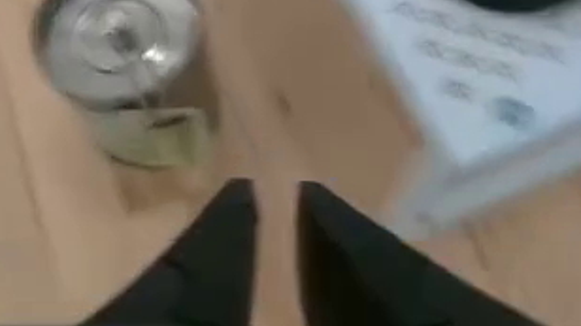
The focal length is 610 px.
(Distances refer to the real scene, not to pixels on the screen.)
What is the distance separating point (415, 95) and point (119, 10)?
0.458 feet

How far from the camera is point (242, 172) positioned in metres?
0.33

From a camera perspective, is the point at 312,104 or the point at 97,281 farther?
the point at 312,104

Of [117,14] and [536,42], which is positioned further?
[117,14]

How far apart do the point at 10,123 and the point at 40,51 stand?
0.10 metres

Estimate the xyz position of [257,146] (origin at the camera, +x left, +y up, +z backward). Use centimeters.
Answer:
(1.9, 1.0, -33.4)

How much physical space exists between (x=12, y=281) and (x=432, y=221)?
21.5 centimetres

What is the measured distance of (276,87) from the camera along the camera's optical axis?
345mm

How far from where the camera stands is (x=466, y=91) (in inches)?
7.71

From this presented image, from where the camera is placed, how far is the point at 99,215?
0.32m

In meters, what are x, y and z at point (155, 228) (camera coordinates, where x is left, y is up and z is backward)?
(0.070, -0.034, -0.318)

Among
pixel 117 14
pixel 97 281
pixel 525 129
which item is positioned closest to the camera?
pixel 525 129

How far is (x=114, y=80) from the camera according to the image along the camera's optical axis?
0.832ft

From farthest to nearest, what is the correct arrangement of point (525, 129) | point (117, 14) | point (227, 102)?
point (227, 102), point (117, 14), point (525, 129)

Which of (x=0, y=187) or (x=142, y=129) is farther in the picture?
(x=0, y=187)

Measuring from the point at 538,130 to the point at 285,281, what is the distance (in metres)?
0.16

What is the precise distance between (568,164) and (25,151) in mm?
288

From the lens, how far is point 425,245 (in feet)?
1.04

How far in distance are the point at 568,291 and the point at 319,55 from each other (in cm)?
17.0

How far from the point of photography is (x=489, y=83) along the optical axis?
0.20 m

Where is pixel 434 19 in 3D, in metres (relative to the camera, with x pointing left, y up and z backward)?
(-0.046, 0.047, -0.204)

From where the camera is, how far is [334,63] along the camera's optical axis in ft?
1.15

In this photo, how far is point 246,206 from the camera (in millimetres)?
93
